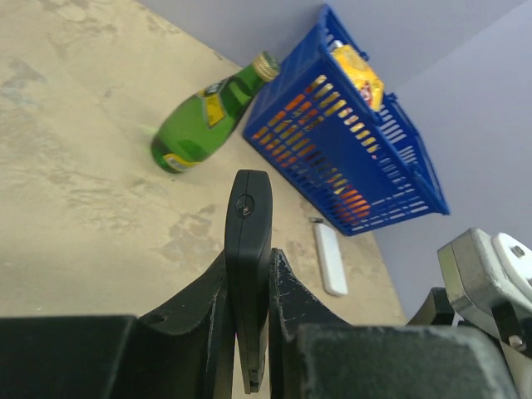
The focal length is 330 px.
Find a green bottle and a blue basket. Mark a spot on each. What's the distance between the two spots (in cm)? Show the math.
Green bottle: pixel (200, 125), depth ≈ 35.2 cm
Blue basket: pixel (357, 161), depth ≈ 55.8 cm
Difference in the image plane ≈ 22.6 cm
Depth difference = 55.8 - 35.2 = 20.6 cm
Total distance = √(difference in the image plane² + depth difference²) = √(22.6² + 20.6²) = 30.6 cm
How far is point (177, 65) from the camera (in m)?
0.529
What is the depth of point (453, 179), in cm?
77.2
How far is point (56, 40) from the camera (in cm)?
37.2
